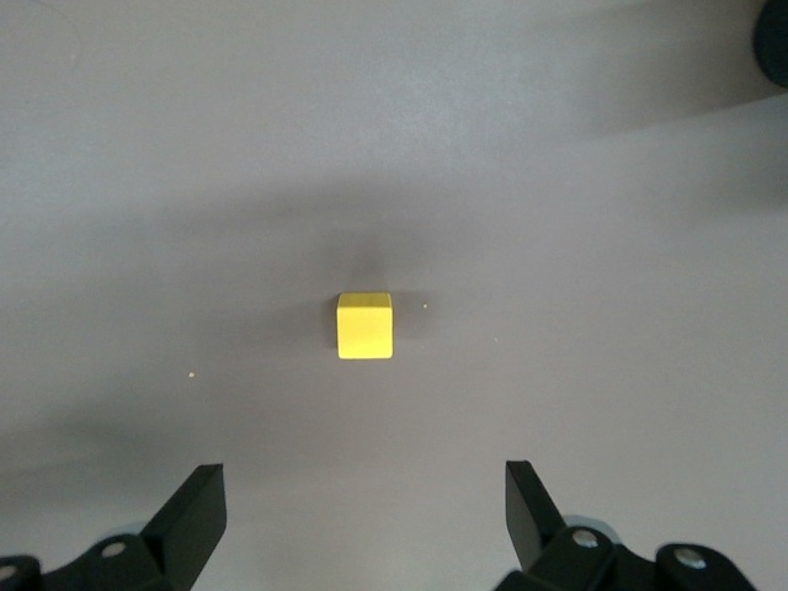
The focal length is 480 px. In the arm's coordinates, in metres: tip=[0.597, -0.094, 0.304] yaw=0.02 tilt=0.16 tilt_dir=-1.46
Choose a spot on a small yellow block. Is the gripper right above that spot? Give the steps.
Small yellow block: pixel (365, 314)
Where the gripper would land: (377, 272)
Offset right in the picture ≈ -0.012 m
Offset up in the picture ≈ -0.027 m
Picture right, in the arm's axes = (cos(yaw), sin(yaw)) = (cos(0.02), sin(0.02)) = (1.000, 0.020)
Picture up, in the arm's axes = (-sin(yaw), cos(yaw)) = (-0.020, 1.000)
Move = offset right × picture right + offset up × picture up = -0.012 × (1.000, 0.020) + (-0.027) × (-0.020, 1.000) = (-0.011, -0.027) m
Target = tip + move = (0.597, -0.094) + (-0.011, -0.027) = (0.586, -0.121) m
Distance to move = √((-0.011)² + (-0.027)²) = 0.029 m
Lined up (within 0.02 m)? 0.029 ≥ 0.02, so no
